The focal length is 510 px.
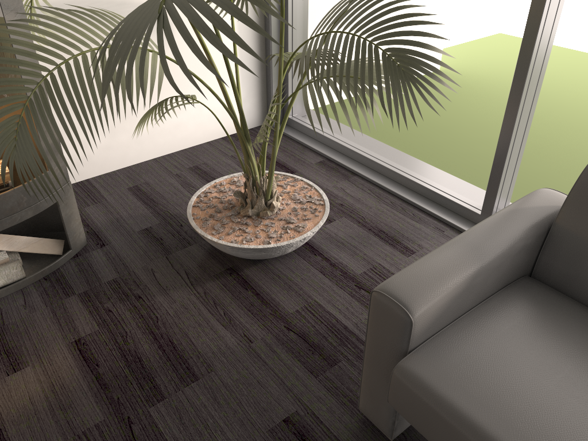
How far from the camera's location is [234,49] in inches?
80.5

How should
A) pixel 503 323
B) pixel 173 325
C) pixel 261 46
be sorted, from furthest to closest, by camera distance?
pixel 261 46 > pixel 173 325 > pixel 503 323

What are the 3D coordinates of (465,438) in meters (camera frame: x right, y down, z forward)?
(0.37, 0.51, 1.09)

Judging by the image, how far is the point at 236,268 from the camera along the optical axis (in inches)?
85.1

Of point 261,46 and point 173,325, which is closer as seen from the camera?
point 173,325

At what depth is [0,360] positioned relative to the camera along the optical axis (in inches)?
68.8

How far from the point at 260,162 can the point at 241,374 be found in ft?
2.87

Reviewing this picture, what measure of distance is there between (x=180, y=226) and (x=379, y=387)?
1.34 metres

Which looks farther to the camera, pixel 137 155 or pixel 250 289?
pixel 137 155

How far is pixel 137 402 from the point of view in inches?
63.3

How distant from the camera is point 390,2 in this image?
1494mm

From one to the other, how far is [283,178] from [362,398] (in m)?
1.20

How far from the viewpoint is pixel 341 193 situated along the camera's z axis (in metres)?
2.68

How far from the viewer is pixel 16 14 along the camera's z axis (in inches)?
68.2

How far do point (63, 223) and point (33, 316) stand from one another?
404mm

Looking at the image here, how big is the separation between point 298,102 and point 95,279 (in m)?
1.85

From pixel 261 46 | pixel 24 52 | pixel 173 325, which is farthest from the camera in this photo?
pixel 261 46

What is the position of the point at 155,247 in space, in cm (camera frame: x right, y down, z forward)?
(-62, 21, 228)

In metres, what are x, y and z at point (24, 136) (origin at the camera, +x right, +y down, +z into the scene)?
(-0.76, -0.18, 1.44)

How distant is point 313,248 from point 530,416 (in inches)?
50.3

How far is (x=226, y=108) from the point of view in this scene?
6.30 feet

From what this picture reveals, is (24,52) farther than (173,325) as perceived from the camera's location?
No

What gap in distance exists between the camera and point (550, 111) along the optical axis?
3629mm
